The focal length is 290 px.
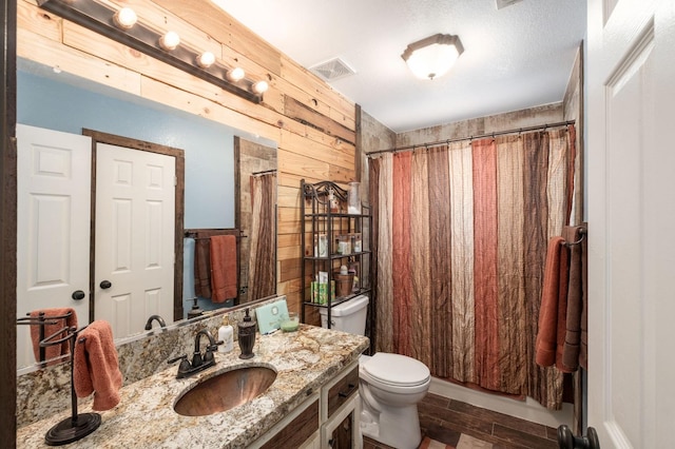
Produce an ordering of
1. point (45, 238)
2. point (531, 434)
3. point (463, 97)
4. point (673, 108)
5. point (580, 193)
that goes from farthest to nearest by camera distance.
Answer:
point (463, 97) > point (531, 434) > point (580, 193) > point (45, 238) > point (673, 108)

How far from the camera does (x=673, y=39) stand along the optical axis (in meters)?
0.35

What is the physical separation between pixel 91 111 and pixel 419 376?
6.84 ft

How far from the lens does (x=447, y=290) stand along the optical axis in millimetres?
2381

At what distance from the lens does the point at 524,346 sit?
83.7 inches

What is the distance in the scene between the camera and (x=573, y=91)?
6.54ft

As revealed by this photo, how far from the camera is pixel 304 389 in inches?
39.2

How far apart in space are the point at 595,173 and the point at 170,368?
1.50 m

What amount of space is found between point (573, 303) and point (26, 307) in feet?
6.63

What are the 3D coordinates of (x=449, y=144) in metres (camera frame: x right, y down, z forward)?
(0.92, -0.65, 2.38)

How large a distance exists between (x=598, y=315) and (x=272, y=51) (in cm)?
193

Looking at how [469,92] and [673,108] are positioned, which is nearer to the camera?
[673,108]

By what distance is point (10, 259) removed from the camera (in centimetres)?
44

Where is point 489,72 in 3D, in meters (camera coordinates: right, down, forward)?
(1.08, -1.08, 2.06)

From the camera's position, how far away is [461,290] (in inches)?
90.9

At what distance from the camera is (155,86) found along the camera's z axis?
120 cm

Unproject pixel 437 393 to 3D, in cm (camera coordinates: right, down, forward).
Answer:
(85, 145, 249)

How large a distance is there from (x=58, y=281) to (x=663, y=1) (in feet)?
4.93

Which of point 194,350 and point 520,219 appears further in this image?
point 520,219

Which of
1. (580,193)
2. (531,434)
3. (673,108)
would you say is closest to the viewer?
(673,108)

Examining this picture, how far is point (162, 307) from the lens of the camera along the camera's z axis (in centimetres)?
119

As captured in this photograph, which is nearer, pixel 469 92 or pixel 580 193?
pixel 580 193

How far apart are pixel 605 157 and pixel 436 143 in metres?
1.88
